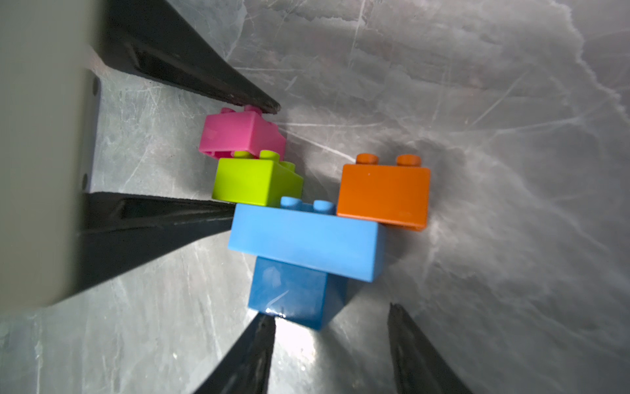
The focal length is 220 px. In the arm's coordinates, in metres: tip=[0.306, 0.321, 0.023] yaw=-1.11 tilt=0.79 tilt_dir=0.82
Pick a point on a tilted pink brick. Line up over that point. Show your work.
Tilted pink brick: at (241, 137)
Going straight down, the gripper lands at: (326, 317)
Error right in the picture ≈ -0.033 m
Error up in the picture ≈ 0.073 m
Picture right, in the arm's axes = (cos(yaw), sin(yaw)) = (cos(-1.11), sin(-1.11)) = (0.445, -0.896)
Picture up, in the arm's axes = (-sin(yaw), cos(yaw)) = (0.896, 0.445)
Move = error right × picture right + error up × picture up = -0.033 × (0.445, -0.896) + 0.073 × (0.896, 0.445) = (0.051, 0.062) m
Goal = tip + move = (0.306, 0.321) + (0.051, 0.062) = (0.357, 0.383) m
Length of the move = √(0.051² + 0.062²) = 0.080 m
Lined up already (within 0.02 m)? 0.080 ≥ 0.02, so no
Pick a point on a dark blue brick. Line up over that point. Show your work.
Dark blue brick: at (289, 294)
Going straight down, the gripper lands at: (326, 317)
Error right in the picture ≈ -0.006 m
Error up in the picture ≈ 0.012 m
Picture right, in the arm's axes = (cos(yaw), sin(yaw)) = (cos(-1.11), sin(-1.11)) = (0.445, -0.896)
Picture up, in the arm's axes = (-sin(yaw), cos(yaw)) = (0.896, 0.445)
Move = error right × picture right + error up × picture up = -0.006 × (0.445, -0.896) + 0.012 × (0.896, 0.445) = (0.008, 0.011) m
Goal = tip + move = (0.306, 0.321) + (0.008, 0.011) = (0.314, 0.332) m
Length of the move = √(0.008² + 0.011²) = 0.014 m
Lined up already (within 0.02 m)? 0.014 < 0.02, so yes
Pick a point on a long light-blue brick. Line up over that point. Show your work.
Long light-blue brick: at (306, 246)
Going straight down, the gripper lands at: (326, 317)
Error right in the picture ≈ 0.000 m
Error up in the picture ≈ 0.028 m
Picture right, in the arm's axes = (cos(yaw), sin(yaw)) = (cos(-1.11), sin(-1.11)) = (0.445, -0.896)
Picture up, in the arm's axes = (-sin(yaw), cos(yaw)) = (0.896, 0.445)
Move = error right × picture right + error up × picture up = 0.000 × (0.445, -0.896) + 0.028 × (0.896, 0.445) = (0.025, 0.012) m
Goal = tip + move = (0.306, 0.321) + (0.025, 0.012) = (0.331, 0.333) m
Length of the move = √(0.025² + 0.012²) = 0.028 m
Lined up already (within 0.02 m)? 0.028 ≥ 0.02, so no
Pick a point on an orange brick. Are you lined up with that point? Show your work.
Orange brick: at (383, 190)
Going straight down, the gripper lands at: (326, 317)
Error right in the picture ≈ 0.028 m
Error up in the picture ≈ 0.045 m
Picture right, in the arm's axes = (cos(yaw), sin(yaw)) = (cos(-1.11), sin(-1.11)) = (0.445, -0.896)
Picture up, in the arm's axes = (-sin(yaw), cos(yaw)) = (0.896, 0.445)
Move = error right × picture right + error up × picture up = 0.028 × (0.445, -0.896) + 0.045 × (0.896, 0.445) = (0.053, -0.005) m
Goal = tip + move = (0.306, 0.321) + (0.053, -0.005) = (0.359, 0.316) m
Length of the move = √(0.053² + (-0.005)²) = 0.053 m
Lined up (within 0.02 m)? 0.053 ≥ 0.02, so no
